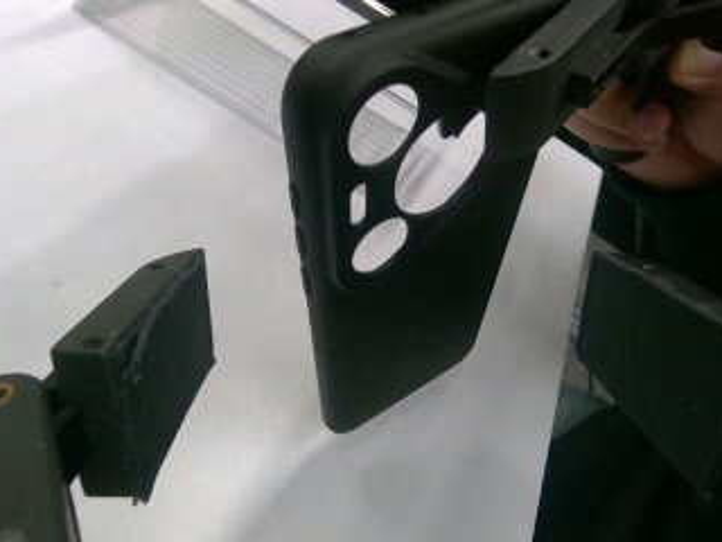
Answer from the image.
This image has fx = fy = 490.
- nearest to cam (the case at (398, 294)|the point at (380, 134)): the case at (398, 294)
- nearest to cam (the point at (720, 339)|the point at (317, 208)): the point at (720, 339)
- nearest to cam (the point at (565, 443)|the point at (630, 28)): the point at (630, 28)
